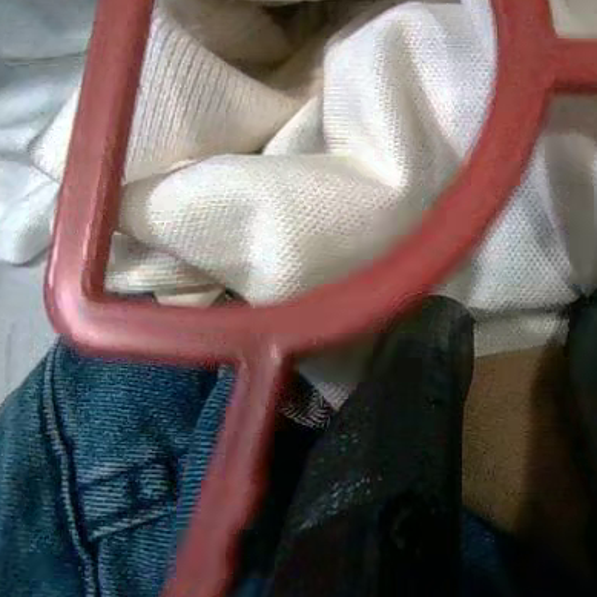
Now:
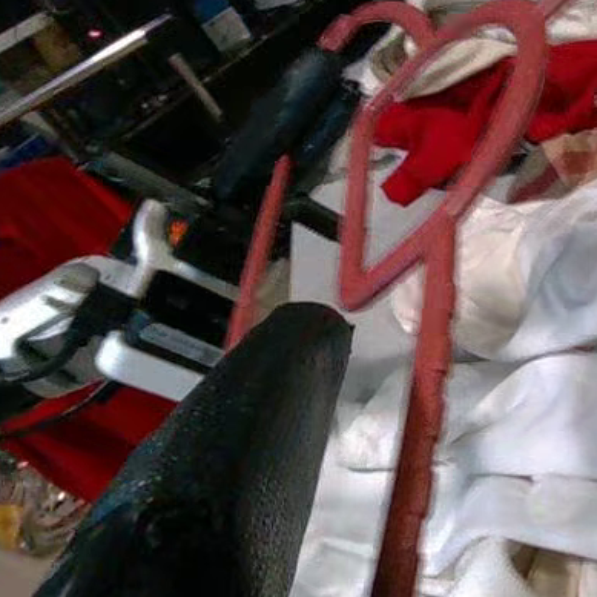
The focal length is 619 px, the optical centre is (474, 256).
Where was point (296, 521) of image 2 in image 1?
on the gripper
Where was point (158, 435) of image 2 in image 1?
on the gripper
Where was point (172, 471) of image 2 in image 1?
on the gripper
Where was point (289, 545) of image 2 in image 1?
on the gripper
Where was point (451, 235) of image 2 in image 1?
moved
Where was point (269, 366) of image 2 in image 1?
on the gripper
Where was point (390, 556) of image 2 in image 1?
on the gripper
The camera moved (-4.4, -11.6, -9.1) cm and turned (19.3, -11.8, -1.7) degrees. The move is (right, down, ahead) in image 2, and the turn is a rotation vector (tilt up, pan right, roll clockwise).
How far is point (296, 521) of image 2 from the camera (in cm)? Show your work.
Match in image 1: it moves with the camera, so can't triangulate
Depth: about 7.7 cm
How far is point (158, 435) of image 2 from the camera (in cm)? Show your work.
Match in image 1: it moves with the camera, so can't triangulate
Depth: about 6.6 cm
